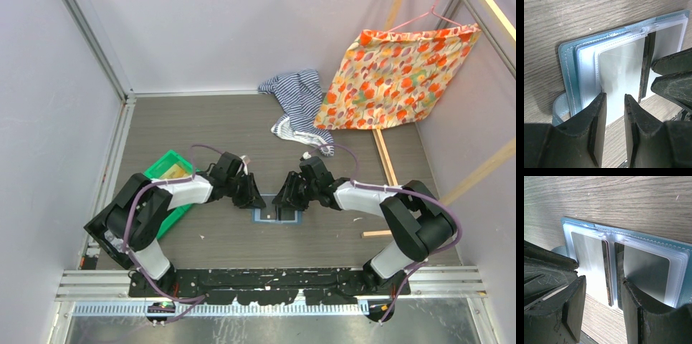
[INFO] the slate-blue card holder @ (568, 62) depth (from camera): 12 cm
